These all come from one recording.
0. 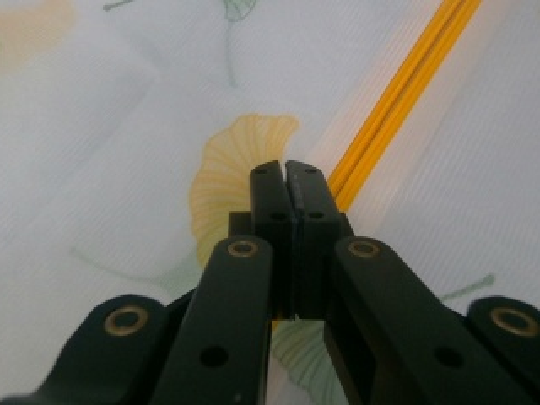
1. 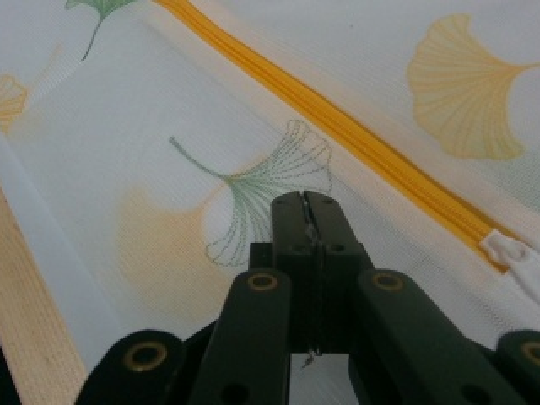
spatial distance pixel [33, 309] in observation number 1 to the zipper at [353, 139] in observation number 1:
13.8 cm.
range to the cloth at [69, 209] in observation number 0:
11.4 cm.
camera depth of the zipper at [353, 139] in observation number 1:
12.2 cm.
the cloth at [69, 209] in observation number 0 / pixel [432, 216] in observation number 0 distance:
11.2 cm.
